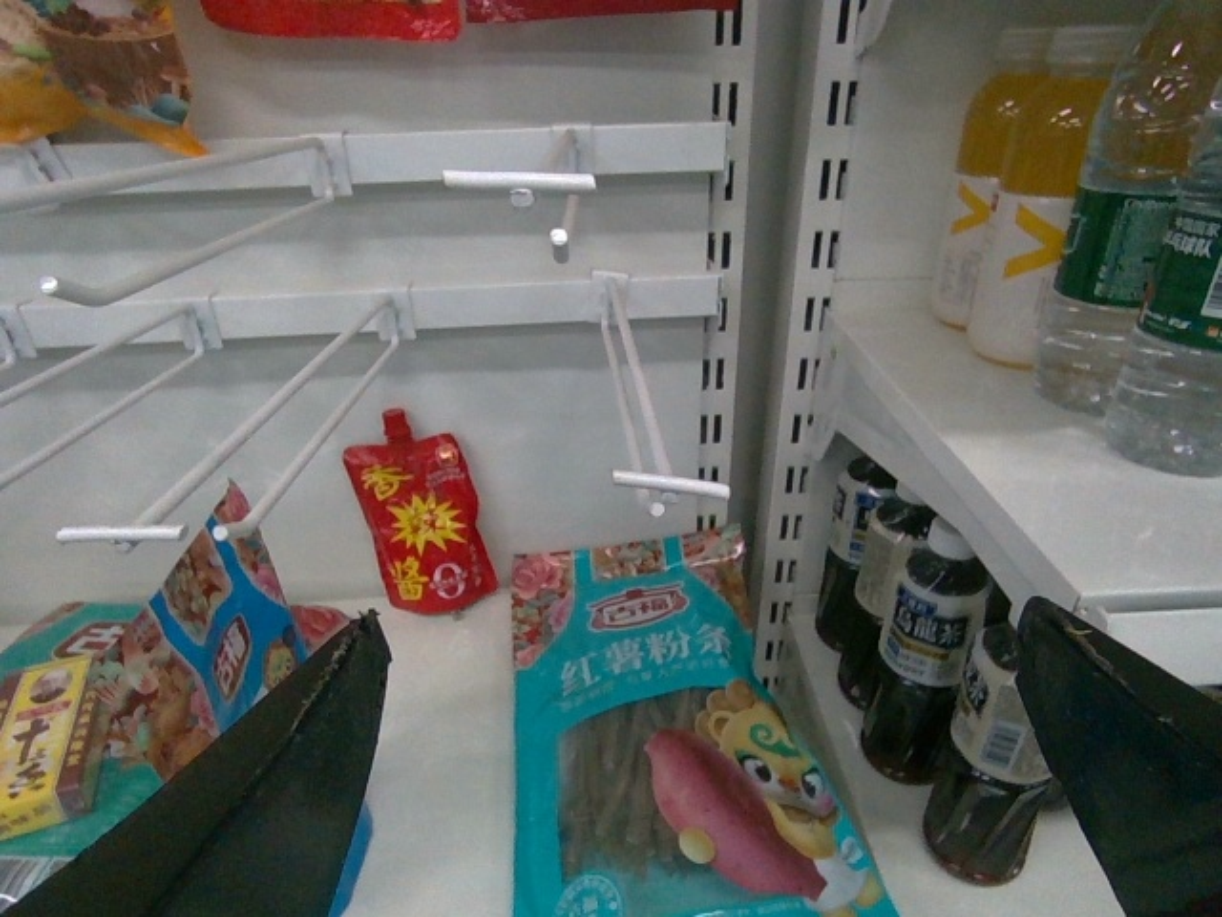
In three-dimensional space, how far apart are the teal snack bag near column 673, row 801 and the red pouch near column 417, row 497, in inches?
Straight line: 12.3 in.
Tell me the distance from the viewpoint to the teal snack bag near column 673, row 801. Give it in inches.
17.1 in from the camera.
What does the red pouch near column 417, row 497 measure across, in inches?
3.5 in wide.
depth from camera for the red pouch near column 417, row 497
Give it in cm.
Its depth is about 61.2 cm.
